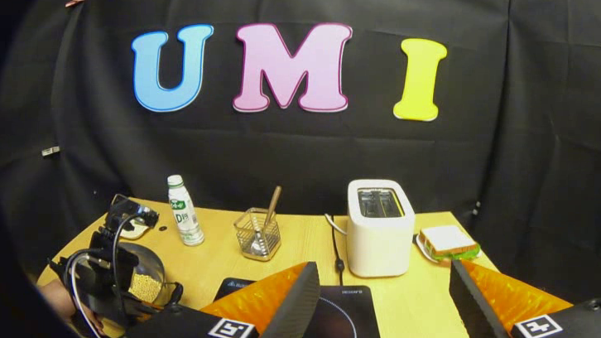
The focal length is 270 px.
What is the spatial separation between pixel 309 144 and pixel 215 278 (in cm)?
55.0

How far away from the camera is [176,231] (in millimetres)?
739

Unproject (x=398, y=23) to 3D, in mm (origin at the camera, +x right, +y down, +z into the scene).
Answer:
(288, -543, 704)

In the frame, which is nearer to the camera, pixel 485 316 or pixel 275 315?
pixel 485 316

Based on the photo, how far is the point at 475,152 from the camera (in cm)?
84.8

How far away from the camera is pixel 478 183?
895 mm

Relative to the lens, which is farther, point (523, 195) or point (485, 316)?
point (523, 195)

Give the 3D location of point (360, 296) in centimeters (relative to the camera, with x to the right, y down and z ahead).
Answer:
(8.7, 25.5, 41.0)

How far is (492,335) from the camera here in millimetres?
58

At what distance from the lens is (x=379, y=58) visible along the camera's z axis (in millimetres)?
753

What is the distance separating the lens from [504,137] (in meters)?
0.778

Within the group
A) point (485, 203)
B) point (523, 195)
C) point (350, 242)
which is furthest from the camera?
point (485, 203)

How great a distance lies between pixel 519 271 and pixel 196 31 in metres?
1.539

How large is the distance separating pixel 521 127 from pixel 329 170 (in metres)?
0.731

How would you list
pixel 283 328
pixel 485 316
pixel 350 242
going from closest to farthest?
pixel 485 316, pixel 283 328, pixel 350 242

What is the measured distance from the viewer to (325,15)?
714 millimetres

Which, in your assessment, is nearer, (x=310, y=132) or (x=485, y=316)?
(x=485, y=316)

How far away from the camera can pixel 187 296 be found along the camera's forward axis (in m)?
0.480

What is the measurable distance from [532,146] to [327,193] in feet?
2.532

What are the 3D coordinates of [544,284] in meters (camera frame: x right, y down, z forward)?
(0.814, 0.528, 0.566)

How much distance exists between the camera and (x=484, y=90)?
2.492ft

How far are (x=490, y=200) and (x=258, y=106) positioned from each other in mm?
973

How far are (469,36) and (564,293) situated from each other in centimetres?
114.8
